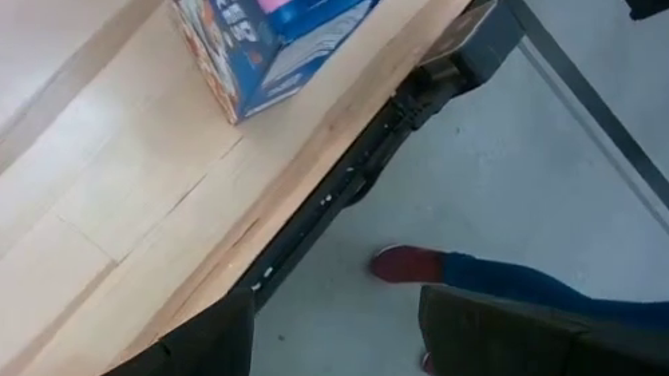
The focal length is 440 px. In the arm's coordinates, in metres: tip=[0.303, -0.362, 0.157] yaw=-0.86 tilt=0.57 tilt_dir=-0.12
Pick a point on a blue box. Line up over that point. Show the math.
Blue box: at (270, 35)
Going straight down, the gripper lands at: (201, 270)
Gap right in the image ≈ -0.007 m, after correcting for the viewing angle (in raw pixels, the point is right of the landing spot)
Gap up in the image ≈ 0.079 m
Image right, in the arm's axes = (cos(yaw), sin(yaw)) = (cos(-0.86), sin(-0.86)) = (0.652, -0.758)
Image up, in the arm's axes = (-sin(yaw), cos(yaw)) = (0.758, 0.652)
Move = gap right × image right + gap up × image up = -0.007 × (0.652, -0.758) + 0.079 × (0.758, 0.652) = (0.055, 0.057) m
New position = tip + move = (0.303, -0.362) + (0.055, 0.057) = (0.358, -0.305) m
Length of the move = √(0.055² + 0.057²) = 0.079 m
Already lined up (within 0.02 m)? 0.079 ≥ 0.02, so no
